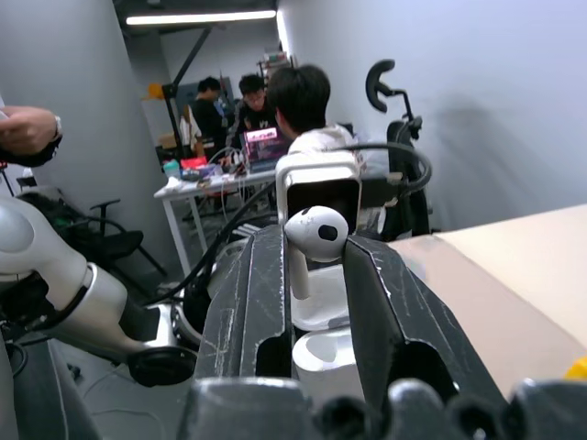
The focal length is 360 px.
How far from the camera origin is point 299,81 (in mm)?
1071

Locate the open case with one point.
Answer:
(320,308)

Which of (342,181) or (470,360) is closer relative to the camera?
(470,360)

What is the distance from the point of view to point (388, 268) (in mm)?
75

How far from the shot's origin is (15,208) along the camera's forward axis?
26.1 centimetres

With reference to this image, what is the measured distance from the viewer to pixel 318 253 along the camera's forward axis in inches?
3.88

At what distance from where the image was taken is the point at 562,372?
13.39 inches

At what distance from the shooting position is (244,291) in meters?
0.07

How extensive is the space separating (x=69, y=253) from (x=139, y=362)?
4.49 inches

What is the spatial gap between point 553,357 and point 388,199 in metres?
0.29

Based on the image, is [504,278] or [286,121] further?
[286,121]

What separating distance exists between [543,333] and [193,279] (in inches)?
14.90

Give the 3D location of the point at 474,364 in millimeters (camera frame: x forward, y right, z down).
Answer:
(60, 31, 24)

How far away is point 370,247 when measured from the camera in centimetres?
8.7

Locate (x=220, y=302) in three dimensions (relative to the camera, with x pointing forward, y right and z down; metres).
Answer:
(0.067, -0.013, 0.015)

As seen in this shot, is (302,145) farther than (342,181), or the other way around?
(302,145)

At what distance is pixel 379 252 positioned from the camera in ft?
0.27

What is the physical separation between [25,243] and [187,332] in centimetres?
14.8
